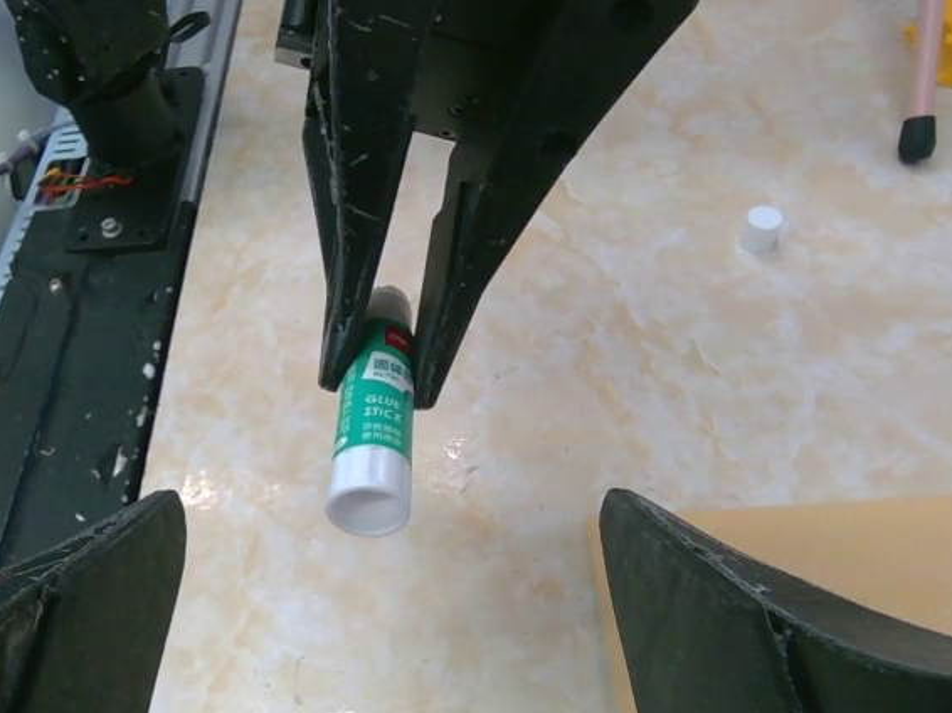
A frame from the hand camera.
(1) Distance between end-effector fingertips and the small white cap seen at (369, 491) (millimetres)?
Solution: That's about 13 mm.
